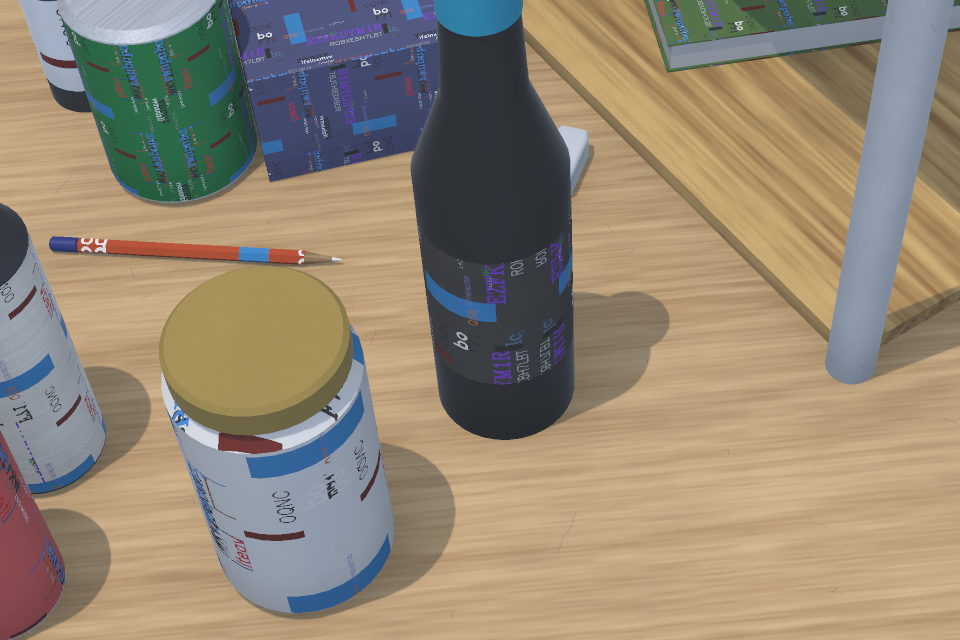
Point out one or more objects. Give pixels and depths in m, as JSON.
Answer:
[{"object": "box", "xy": [336, 78], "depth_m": 0.770}, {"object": "pencil", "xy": [187, 251], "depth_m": 0.777}]

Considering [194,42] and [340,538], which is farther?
[194,42]

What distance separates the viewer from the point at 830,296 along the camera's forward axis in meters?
0.735

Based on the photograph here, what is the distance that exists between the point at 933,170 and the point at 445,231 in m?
0.284

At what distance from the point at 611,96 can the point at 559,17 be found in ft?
0.214

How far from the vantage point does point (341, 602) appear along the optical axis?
2.148ft

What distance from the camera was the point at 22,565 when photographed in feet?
2.070

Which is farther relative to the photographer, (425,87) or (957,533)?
(425,87)

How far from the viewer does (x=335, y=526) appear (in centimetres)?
61.5

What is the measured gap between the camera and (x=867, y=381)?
0.716m

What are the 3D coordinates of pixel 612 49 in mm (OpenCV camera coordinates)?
(68, -138, 844)

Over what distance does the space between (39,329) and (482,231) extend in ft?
0.580

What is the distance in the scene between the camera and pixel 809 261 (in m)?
0.748

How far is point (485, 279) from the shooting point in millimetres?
624

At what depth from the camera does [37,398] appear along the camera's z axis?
654 mm

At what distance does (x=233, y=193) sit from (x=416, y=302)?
0.117 metres

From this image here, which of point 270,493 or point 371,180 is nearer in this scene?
point 270,493

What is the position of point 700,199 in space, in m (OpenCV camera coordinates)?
(0.103, -0.057, 0.775)
